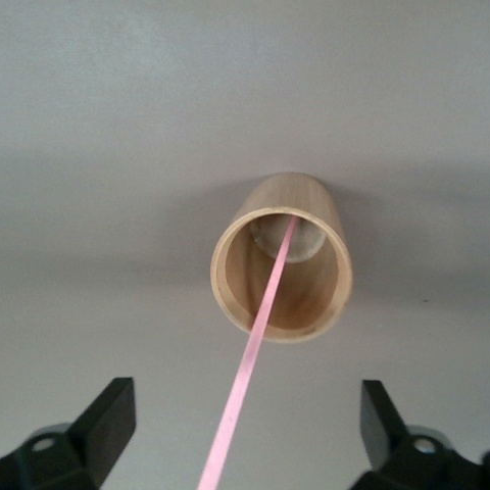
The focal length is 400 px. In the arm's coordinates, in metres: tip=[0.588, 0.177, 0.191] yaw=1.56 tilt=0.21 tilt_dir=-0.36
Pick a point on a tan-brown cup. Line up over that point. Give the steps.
Tan-brown cup: pixel (258, 242)
Where the gripper would land: (267, 308)
Offset right in the picture: about -0.017 m
Offset up in the picture: about 0.008 m
Picture right, in the arm's axes = (cos(yaw), sin(yaw)) = (cos(1.56), sin(1.56)) = (0.011, 1.000)
Picture up, in the arm's axes = (-sin(yaw), cos(yaw)) = (-1.000, 0.011)
Move = offset right * picture right + offset up * picture up = -0.017 * (0.011, 1.000) + 0.008 * (-1.000, 0.011) = (-0.008, -0.017) m
New position = tip + move = (0.588, 0.177) + (-0.008, -0.017) = (0.580, 0.160) m
Length of the move = sqrt((-0.008)^2 + (-0.017)^2) = 0.019 m
Lined up before moving (within 0.02 m)? 0.019 < 0.02, so yes
